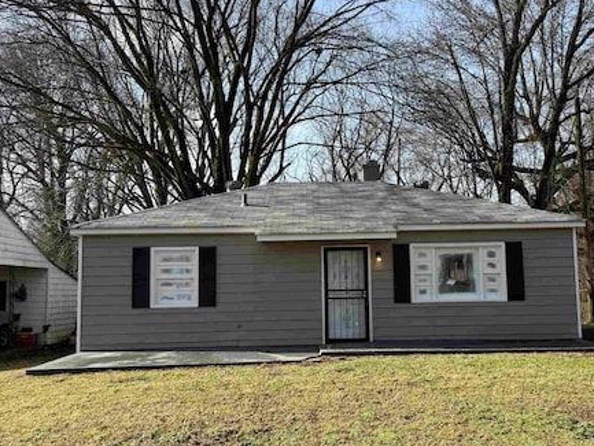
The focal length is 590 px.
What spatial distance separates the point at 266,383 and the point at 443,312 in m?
4.38

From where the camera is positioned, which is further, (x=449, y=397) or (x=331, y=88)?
(x=331, y=88)

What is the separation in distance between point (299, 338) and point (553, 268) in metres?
4.69

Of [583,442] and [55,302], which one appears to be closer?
[583,442]

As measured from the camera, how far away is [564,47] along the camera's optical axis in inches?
714

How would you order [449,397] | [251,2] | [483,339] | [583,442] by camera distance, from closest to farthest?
[583,442]
[449,397]
[483,339]
[251,2]

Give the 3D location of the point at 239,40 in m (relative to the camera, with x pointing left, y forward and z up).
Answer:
(1.82, 19.40, 5.85)

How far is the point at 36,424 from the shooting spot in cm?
583

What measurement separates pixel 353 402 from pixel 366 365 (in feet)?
6.84

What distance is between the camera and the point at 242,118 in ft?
67.3

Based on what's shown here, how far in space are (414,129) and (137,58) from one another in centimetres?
975

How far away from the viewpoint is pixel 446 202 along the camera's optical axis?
1177cm

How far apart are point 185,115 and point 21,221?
9.61 m

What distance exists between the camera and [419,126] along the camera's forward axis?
824 inches

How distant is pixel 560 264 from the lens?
10214mm

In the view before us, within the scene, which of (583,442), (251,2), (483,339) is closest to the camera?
(583,442)

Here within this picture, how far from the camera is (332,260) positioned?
423 inches

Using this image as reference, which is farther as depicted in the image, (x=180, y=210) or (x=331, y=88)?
(x=331, y=88)

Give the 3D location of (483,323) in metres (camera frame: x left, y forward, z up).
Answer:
(-3.31, 10.28, -1.78)

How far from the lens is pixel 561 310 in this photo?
1019cm

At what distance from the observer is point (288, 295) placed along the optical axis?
1063 centimetres

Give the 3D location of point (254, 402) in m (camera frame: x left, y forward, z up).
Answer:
(0.44, 6.20, -1.87)

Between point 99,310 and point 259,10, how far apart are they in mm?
12437
